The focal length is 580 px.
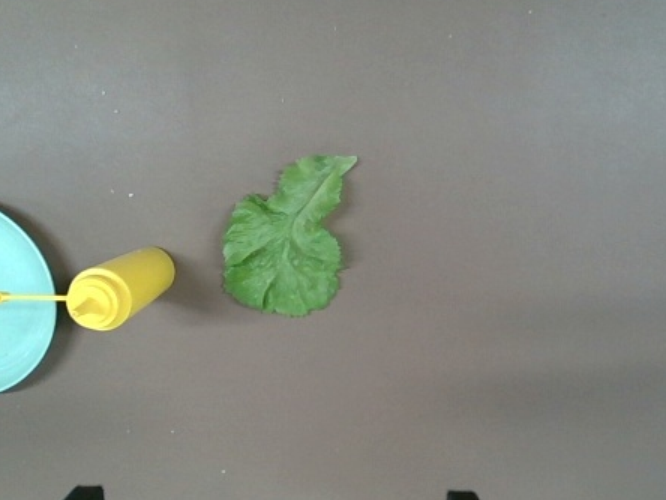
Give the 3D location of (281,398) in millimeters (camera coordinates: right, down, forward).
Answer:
(-53, 151, 577)

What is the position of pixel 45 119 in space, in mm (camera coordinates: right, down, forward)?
(-269, -122, 544)

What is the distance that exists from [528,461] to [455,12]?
1.444 ft

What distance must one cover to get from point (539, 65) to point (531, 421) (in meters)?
0.341

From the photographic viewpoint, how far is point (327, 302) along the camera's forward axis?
1.844 feet

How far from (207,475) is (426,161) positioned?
386 mm

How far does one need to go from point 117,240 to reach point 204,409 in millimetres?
189

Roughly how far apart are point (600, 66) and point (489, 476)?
409 millimetres

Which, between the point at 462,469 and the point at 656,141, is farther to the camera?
the point at 462,469

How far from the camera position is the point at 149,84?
54.0cm

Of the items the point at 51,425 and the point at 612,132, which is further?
the point at 51,425

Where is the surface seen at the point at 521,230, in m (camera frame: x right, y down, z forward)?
(0.178, -0.018, 0.557)

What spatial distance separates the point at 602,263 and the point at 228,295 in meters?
0.361

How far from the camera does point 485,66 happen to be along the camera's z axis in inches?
21.23

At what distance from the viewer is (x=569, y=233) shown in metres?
0.557

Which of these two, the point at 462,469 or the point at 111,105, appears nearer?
the point at 111,105

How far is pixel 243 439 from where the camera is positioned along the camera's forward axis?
583mm

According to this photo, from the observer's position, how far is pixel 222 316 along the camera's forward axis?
56.8 cm

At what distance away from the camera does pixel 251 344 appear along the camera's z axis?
571mm

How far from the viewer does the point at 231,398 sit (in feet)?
1.894

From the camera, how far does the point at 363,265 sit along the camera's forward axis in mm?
561
